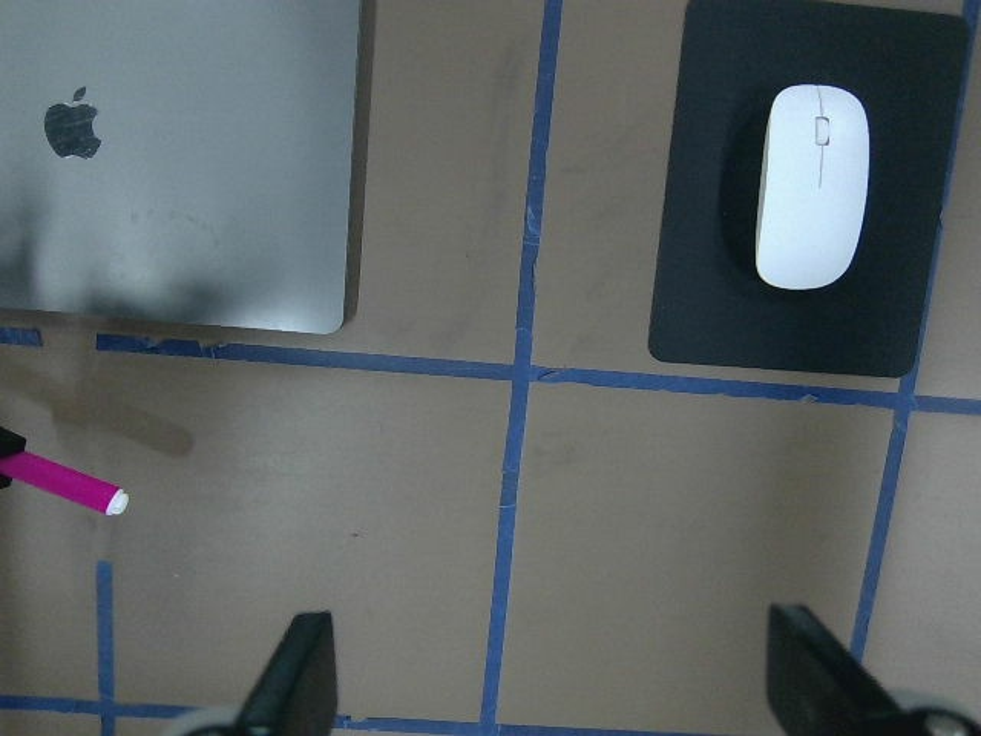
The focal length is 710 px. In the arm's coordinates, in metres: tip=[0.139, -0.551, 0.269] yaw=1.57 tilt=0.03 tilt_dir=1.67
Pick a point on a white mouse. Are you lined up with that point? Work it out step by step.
White mouse: pixel (816, 149)
Spot straight below the gripper: (500, 415)
Gap right in the picture ≈ 0.173 m
Gap up in the picture ≈ 0.148 m
Picture right, in the arm's axes = (cos(yaw), sin(yaw)) = (cos(1.57), sin(1.57)) = (0.001, 1.000)
Picture up, in the arm's axes = (-sin(yaw), cos(yaw)) = (-1.000, 0.001)
Move = gap right * picture right + gap up * picture up = 0.173 * (0.001, 1.000) + 0.148 * (-1.000, 0.001) = (-0.148, 0.173) m
Target = tip + move = (0.139, -0.551) + (-0.148, 0.173) = (-0.009, -0.378) m
Length of the move = sqrt((-0.148)^2 + 0.173^2) = 0.228 m
Lined up (within 0.02 m)? 0.228 >= 0.02, so no
